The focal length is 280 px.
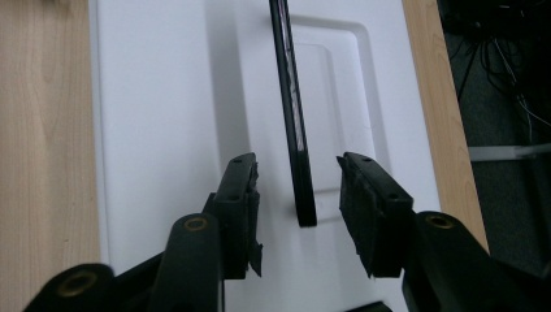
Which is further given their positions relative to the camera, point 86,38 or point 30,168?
point 86,38

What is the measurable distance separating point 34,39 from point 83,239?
0.561 ft

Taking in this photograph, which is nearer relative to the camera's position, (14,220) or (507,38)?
(14,220)

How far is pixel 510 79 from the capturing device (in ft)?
4.818

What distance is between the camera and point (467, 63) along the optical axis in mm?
1389

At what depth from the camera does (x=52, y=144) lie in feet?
0.746

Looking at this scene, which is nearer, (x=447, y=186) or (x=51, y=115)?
(x=51, y=115)

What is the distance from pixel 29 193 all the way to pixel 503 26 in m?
1.893

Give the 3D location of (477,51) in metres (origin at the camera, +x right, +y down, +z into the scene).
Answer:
(1.031, -0.531, 1.425)

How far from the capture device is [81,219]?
22.7cm

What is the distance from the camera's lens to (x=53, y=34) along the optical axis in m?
0.240

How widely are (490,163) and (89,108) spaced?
5.293 feet

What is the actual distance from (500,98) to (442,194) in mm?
1470

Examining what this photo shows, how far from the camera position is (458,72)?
1.359m

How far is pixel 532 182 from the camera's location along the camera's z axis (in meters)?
1.416

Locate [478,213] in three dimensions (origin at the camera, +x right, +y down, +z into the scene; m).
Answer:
(0.272, 0.078, 0.374)

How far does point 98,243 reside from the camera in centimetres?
22.9

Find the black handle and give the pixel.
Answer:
(293, 117)
